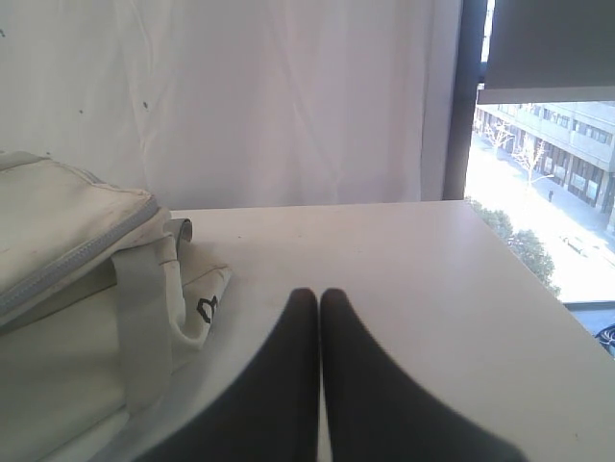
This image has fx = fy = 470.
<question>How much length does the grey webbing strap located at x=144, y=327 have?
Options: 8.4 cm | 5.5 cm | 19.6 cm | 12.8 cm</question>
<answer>12.8 cm</answer>
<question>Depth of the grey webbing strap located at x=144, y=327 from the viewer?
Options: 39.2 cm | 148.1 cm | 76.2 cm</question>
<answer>39.2 cm</answer>
